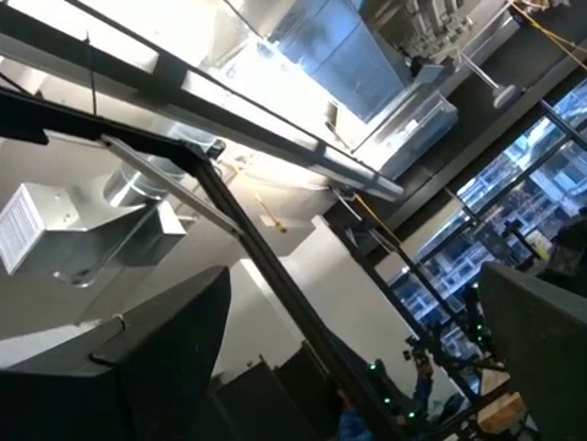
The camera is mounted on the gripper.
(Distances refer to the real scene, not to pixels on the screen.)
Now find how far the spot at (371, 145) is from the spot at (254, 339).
I get 7.2 ft.
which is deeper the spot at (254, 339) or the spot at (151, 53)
The farther one is the spot at (254, 339).
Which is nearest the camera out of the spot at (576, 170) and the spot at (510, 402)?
Going with the spot at (510, 402).
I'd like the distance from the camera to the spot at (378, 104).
It's 9.8 ft away.
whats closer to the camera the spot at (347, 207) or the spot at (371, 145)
The spot at (371, 145) is nearer the lens.
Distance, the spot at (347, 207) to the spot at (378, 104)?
Approximately 7.2 ft.
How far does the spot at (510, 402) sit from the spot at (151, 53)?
I'd say 5.7 ft.
